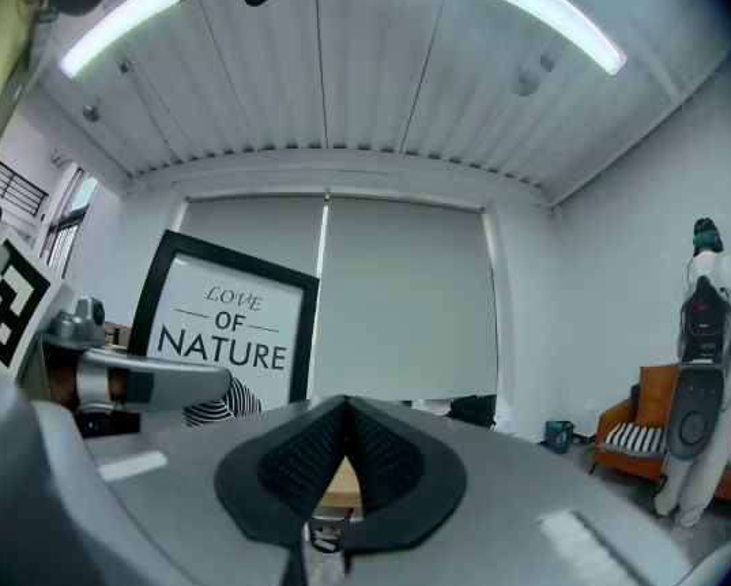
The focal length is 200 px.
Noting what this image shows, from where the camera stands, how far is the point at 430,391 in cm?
161.8

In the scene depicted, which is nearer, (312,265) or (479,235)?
(312,265)

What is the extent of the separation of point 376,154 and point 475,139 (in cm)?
93.6

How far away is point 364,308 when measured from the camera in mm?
1706

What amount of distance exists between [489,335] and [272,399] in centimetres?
206.4

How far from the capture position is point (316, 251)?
1772 mm

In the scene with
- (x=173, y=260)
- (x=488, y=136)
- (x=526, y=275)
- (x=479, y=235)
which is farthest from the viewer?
(x=479, y=235)

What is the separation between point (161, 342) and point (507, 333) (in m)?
2.177

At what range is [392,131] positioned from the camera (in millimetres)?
1550

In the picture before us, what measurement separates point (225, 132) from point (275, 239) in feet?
3.835

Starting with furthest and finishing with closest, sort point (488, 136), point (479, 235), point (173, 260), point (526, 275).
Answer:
point (479, 235) > point (526, 275) > point (488, 136) > point (173, 260)

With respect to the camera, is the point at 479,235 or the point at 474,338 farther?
the point at 479,235

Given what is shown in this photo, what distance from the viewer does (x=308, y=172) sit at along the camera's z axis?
1.741 meters

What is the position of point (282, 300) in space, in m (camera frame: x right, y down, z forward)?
(-0.081, 0.007, 0.189)

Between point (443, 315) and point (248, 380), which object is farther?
point (443, 315)

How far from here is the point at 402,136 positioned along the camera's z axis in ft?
5.238

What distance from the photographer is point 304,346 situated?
7.67 inches

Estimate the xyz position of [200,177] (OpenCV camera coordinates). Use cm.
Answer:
(-171.3, -124.2, 162.2)

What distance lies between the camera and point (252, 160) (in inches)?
64.40

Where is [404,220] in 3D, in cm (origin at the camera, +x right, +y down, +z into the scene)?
(38.7, -70.5, 193.0)

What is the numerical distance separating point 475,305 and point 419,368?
78.8 cm

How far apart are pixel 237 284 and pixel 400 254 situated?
1.772 metres

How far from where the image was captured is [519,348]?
5.201ft
